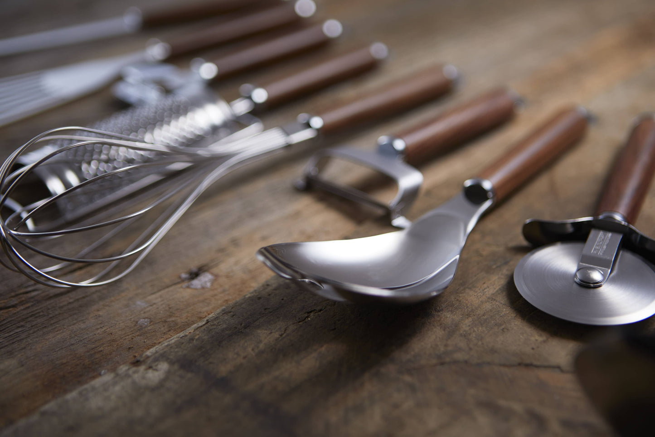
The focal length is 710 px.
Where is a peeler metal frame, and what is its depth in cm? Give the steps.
Pixel: (377, 163)
Endpoints: (306, 164), (420, 185)
Apparent size = sqrt((420 - 306)**2 + (185 - 164)**2) = 116 px
True size ~ 6.1 cm
Depth = focal length * true size / apparent size = 710 * 6.1 / 116 = 37.3 cm
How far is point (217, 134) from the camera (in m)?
0.433
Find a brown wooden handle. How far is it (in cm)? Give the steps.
Pixel: (390, 98)
Endpoints: (321, 129), (456, 71)
Apparent size = sqrt((456 - 321)**2 + (129 - 71)**2) = 147 px
True size ~ 9.1 cm
Depth = focal length * true size / apparent size = 710 * 9.1 / 147 = 44.0 cm
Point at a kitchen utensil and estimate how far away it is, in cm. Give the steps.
Pixel: (181, 131)
Endpoints: (32, 186), (385, 47)
Apparent size = sqrt((385 - 32)**2 + (186 - 47)**2) = 379 px
True size ~ 22.6 cm
Depth = focal length * true size / apparent size = 710 * 22.6 / 379 = 42.3 cm
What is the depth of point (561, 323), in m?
0.297
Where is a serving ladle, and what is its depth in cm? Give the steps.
Pixel: (425, 238)
Endpoints: (315, 292), (587, 122)
Apparent size = sqrt((587 - 315)**2 + (292 - 122)**2) = 321 px
True size ~ 14.2 cm
Depth = focal length * true size / apparent size = 710 * 14.2 / 321 = 31.4 cm
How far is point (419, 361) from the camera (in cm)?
28.7
